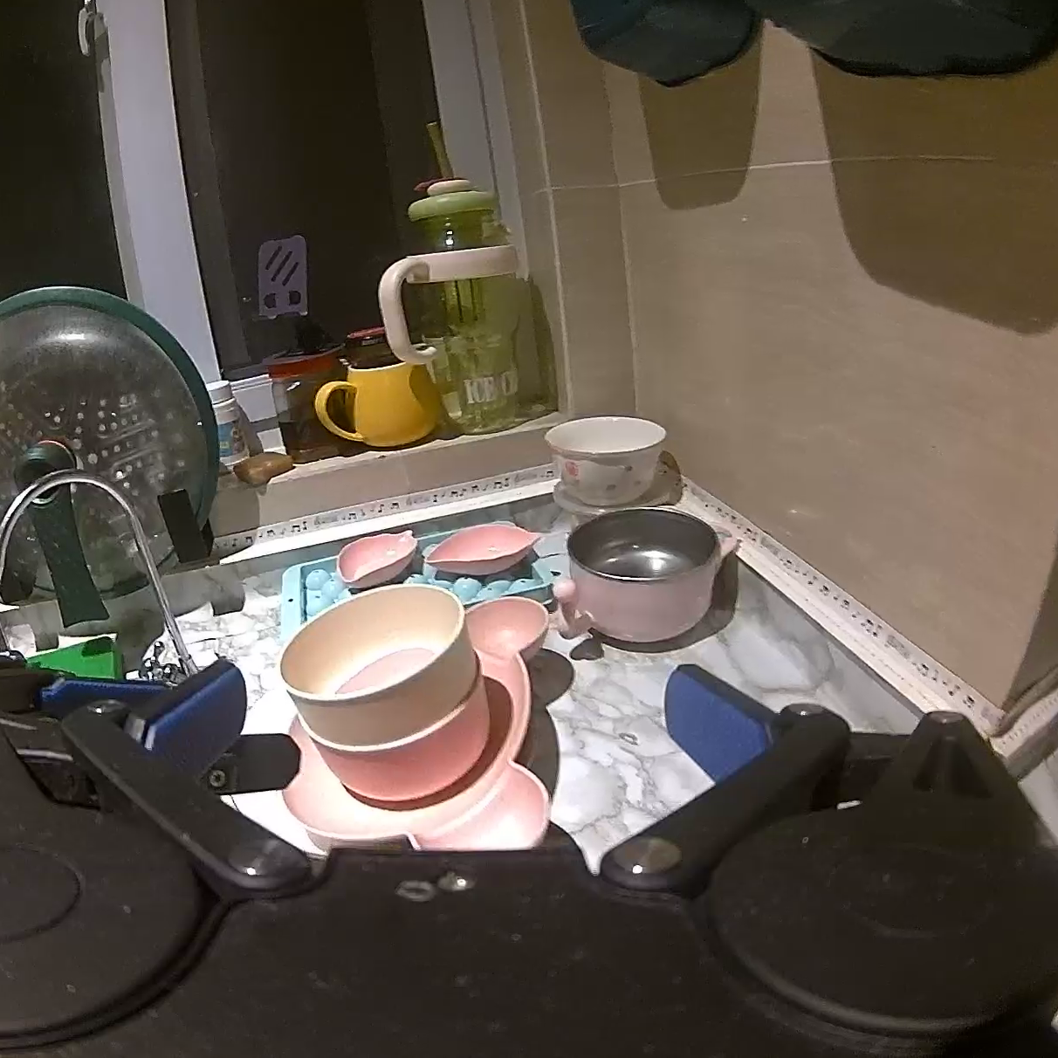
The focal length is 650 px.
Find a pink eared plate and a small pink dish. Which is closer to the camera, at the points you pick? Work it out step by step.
Pink eared plate: at (333, 815), depth ≈ 35.3 cm
Small pink dish: at (478, 551), depth ≈ 58.7 cm
Comparison: 35.3 < 58.7
Closer to the camera: pink eared plate
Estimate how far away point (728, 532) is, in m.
0.519
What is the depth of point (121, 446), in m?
0.565
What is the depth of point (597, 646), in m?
0.513
